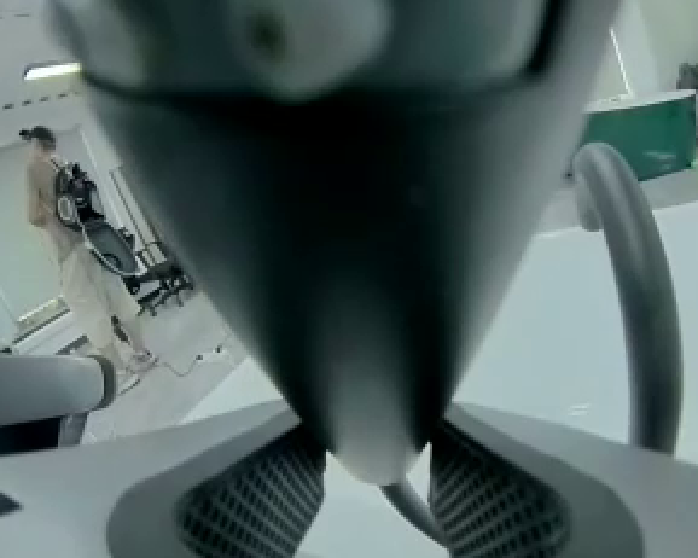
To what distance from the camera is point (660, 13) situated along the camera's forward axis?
6.111 ft

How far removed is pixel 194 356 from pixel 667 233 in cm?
267.1

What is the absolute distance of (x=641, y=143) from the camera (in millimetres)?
1964

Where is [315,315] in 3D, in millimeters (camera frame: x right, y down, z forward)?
(-7, 8, 76)

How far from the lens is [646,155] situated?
6.557 ft

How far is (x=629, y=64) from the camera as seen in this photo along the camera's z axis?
2.219 metres

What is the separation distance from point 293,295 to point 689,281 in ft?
3.179

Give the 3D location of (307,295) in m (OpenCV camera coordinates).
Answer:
(-0.008, 0.003, 0.073)

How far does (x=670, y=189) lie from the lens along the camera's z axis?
182.8 centimetres

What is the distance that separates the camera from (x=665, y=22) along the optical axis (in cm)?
188.3

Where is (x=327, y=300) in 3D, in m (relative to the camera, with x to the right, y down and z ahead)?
(-0.004, 0.004, 0.073)

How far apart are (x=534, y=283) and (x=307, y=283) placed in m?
0.914

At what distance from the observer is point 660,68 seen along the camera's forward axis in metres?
2.098

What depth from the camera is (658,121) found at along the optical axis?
1.831m

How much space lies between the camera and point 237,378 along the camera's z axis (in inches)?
31.86
